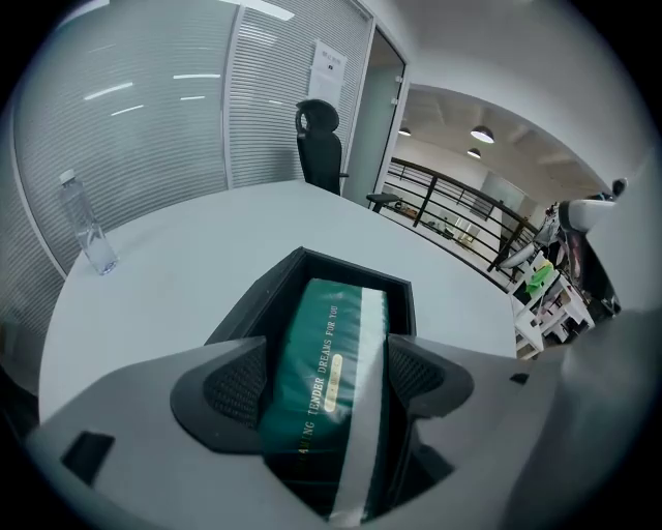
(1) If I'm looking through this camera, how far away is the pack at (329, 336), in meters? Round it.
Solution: 0.09 meters or so.
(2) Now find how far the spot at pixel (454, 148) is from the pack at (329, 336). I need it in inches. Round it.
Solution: It's about 180 inches.
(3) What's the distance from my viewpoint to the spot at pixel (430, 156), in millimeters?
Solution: Looks like 3050 millimeters.
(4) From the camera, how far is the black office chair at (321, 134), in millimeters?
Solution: 579 millimeters from the camera.
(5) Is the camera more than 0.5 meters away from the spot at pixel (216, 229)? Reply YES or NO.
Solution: NO
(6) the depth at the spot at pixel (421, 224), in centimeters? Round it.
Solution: About 237 centimeters.
